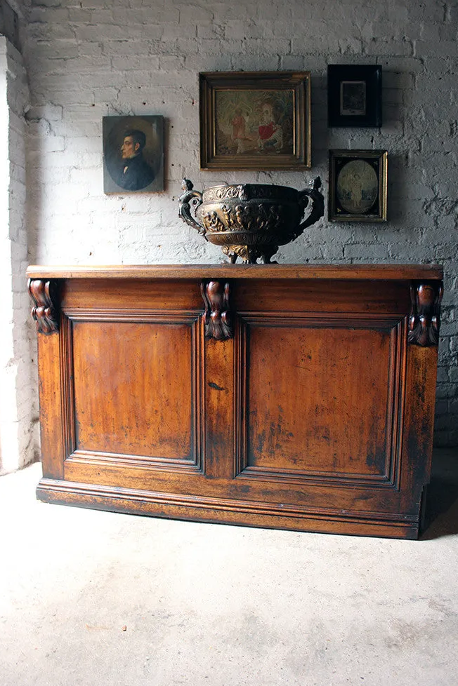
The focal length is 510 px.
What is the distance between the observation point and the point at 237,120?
2930 mm

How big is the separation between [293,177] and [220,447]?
5.54 ft

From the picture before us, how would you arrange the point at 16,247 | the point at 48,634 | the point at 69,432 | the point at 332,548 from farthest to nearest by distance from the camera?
the point at 16,247 > the point at 69,432 > the point at 332,548 > the point at 48,634

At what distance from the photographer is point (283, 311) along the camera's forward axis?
1971 mm

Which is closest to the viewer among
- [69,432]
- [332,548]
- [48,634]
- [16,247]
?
[48,634]

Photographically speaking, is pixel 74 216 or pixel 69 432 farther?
pixel 74 216

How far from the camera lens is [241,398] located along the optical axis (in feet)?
6.66

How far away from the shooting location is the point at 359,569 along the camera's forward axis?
5.69 ft

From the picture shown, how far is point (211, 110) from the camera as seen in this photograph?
115 inches

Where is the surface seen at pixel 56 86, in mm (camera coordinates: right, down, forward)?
(-998, -1486, 2976)

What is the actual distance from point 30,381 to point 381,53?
2.72m

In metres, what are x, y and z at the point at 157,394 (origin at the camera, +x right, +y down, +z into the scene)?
(-0.29, 0.21, 2.11)

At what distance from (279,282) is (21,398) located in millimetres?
1680

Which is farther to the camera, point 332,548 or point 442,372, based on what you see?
point 442,372

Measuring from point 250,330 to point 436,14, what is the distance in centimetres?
224

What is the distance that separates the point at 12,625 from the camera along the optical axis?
1.45 meters

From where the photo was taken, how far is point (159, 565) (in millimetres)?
1760

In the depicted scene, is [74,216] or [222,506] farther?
[74,216]

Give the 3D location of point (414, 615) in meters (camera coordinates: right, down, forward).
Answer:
(0.54, 0.80, 1.50)

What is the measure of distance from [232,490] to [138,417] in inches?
19.2

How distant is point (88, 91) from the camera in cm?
297

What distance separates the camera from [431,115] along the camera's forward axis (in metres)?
2.90

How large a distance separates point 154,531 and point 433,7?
3090 millimetres
